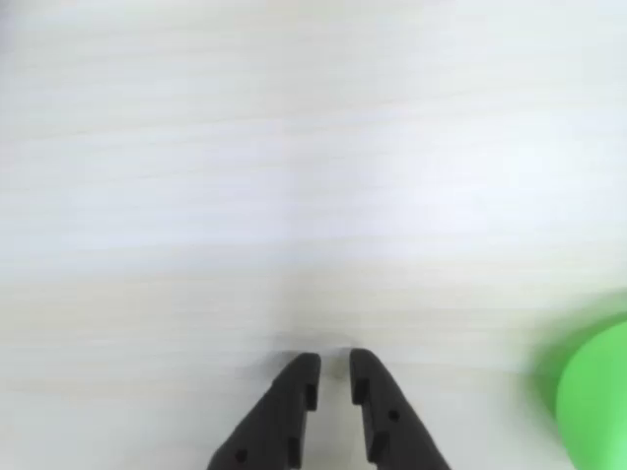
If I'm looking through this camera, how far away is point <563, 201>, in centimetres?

13.8 cm

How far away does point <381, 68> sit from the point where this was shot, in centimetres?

14.3 cm

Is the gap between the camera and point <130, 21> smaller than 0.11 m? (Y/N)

N

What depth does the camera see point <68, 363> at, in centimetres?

14.0 cm

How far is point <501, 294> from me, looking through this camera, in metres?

0.137 m

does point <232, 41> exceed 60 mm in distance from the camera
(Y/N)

Y

